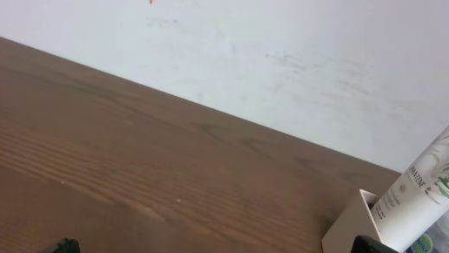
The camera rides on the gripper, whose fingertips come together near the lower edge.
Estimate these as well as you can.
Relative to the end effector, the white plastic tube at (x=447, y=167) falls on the right.
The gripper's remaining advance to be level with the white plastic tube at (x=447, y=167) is 139 mm.
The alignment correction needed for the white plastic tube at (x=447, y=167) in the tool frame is 204 mm right and 46 mm down.
